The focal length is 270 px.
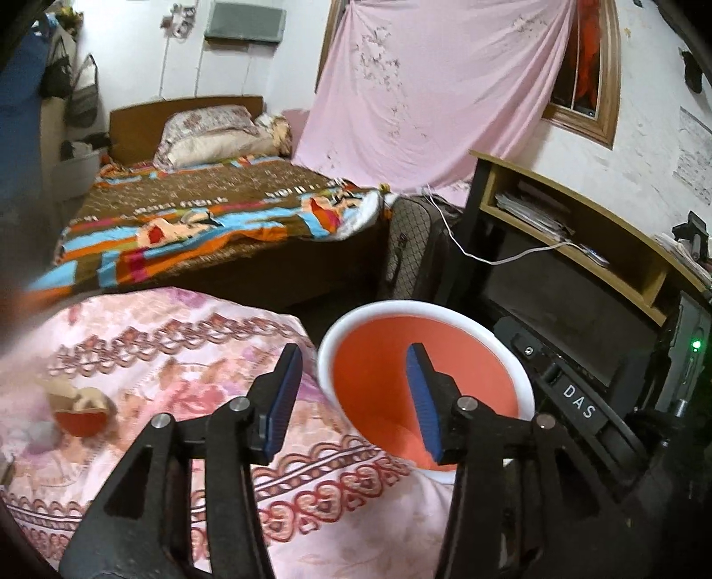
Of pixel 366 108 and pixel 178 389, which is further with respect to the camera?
pixel 366 108

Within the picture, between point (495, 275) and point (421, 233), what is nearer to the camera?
point (421, 233)

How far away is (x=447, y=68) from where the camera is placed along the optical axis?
2.845 ft

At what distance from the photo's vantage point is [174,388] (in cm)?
18.0

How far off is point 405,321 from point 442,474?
244 millimetres

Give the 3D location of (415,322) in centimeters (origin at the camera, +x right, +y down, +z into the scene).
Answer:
(9.8, 5.8, 41.0)

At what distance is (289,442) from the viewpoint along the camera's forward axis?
0.541 ft

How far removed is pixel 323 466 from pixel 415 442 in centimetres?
40.2

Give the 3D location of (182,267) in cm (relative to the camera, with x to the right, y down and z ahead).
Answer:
(-38.4, -3.9, 53.7)

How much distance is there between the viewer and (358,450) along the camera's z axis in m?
0.171

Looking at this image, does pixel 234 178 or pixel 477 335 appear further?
pixel 234 178

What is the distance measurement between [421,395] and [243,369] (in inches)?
6.69

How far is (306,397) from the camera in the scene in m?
0.204

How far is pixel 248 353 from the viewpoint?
0.227m

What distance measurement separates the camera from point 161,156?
1.462 meters

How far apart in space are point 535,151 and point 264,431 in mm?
1096

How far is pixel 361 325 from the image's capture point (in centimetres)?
36.7

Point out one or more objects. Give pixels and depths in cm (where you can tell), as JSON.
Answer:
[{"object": "pink sheet", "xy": [423, 98], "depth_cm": 101.4}, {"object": "bin", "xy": [376, 378], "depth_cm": 43.0}, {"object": "bed", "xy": [200, 222], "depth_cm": 74.9}, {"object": "floral cloth", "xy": [178, 356], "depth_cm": 20.5}, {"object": "wooden desk", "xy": [579, 222], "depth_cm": 54.3}, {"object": "white cable", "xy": [492, 262]}]
